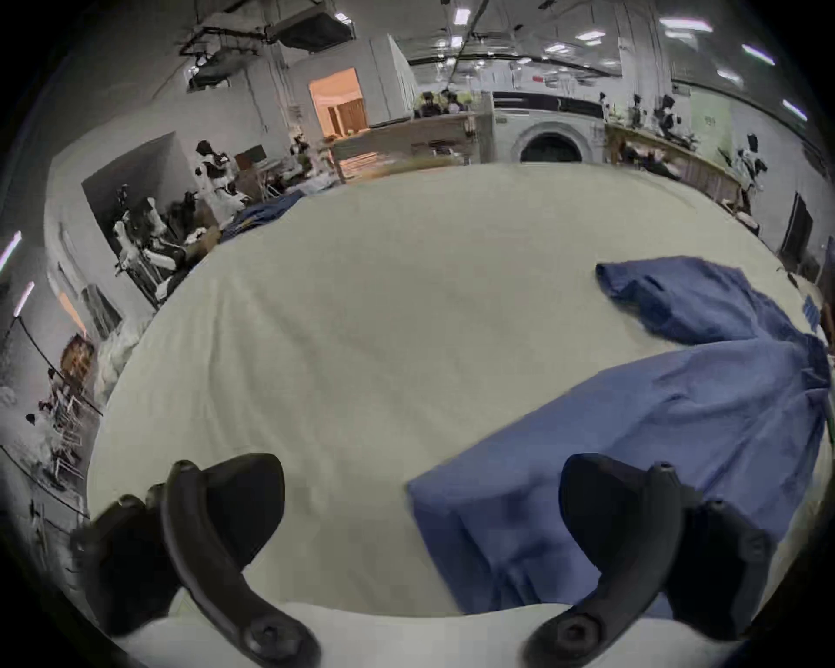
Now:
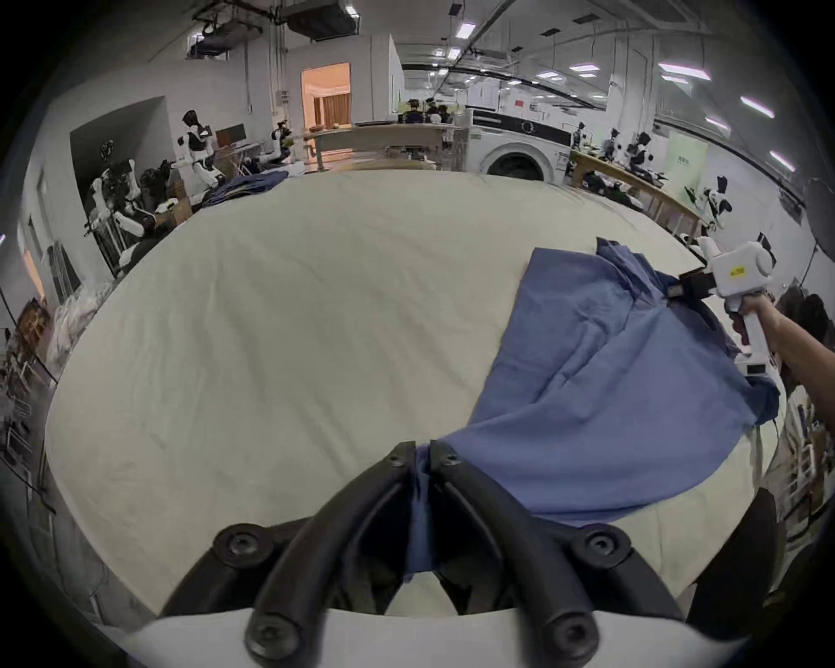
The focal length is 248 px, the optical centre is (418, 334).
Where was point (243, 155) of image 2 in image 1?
[266, 175]
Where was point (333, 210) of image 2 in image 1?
[344, 239]
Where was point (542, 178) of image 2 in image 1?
[579, 156]
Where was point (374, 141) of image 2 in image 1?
[394, 142]
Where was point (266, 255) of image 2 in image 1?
[263, 321]
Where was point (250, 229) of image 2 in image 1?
[252, 277]
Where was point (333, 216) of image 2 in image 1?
[343, 249]
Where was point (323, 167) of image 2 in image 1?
[344, 177]
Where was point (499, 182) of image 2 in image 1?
[540, 170]
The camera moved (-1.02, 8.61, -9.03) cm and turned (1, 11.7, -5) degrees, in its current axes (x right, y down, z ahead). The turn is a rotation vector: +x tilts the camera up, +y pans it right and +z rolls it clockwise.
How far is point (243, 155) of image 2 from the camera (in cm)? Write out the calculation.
Match in image 1: (266, 175)
Lens distortion: too large to triangulate
Depth by eye ~ 250.9 cm
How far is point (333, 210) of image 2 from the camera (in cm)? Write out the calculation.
Match in image 1: (344, 239)
Lens distortion: too large to triangulate
Depth by eye ~ 42.8 cm
